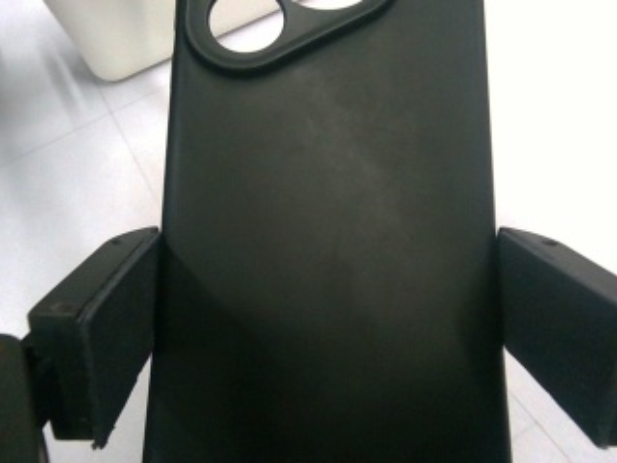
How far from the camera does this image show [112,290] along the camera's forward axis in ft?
0.21

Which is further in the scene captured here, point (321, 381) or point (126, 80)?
point (126, 80)

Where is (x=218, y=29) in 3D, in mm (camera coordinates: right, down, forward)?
(-71, -159, 325)

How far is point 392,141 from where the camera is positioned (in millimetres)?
84

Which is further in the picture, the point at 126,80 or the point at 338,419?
the point at 126,80

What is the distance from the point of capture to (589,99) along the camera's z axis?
26.5cm

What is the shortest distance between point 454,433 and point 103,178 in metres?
0.26

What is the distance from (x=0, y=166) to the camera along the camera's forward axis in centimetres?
28.5

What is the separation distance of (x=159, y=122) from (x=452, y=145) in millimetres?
254

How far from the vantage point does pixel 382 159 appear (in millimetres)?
84

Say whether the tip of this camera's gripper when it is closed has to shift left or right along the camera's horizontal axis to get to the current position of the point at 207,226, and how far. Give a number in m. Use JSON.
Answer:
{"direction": "left", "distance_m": 0.023}

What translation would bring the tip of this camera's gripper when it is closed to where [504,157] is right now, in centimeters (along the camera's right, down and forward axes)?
(11.0, -4.9, 13.5)

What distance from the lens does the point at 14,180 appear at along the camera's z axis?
27.7 cm

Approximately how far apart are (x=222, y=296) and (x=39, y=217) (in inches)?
9.33

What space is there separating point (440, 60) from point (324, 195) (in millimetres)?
38

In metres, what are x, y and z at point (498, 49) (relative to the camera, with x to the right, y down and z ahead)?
(0.132, -0.127, 0.298)

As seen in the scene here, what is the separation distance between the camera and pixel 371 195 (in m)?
0.08

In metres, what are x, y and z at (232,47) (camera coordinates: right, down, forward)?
(-0.060, -0.145, 0.325)

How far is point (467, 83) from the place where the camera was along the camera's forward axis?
88 millimetres

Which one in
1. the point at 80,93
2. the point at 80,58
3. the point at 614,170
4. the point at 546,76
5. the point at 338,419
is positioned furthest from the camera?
the point at 80,58

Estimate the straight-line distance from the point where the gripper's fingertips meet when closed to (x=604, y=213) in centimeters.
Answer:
18.6

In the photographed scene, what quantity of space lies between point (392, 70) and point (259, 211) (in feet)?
0.13

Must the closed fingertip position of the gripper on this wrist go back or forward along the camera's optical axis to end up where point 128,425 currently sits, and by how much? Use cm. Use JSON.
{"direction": "forward", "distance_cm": 7.4}

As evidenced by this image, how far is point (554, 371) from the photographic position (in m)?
0.07

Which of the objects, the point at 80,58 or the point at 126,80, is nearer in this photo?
the point at 126,80

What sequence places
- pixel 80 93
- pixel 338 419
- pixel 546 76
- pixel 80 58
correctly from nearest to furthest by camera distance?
pixel 338 419, pixel 546 76, pixel 80 93, pixel 80 58
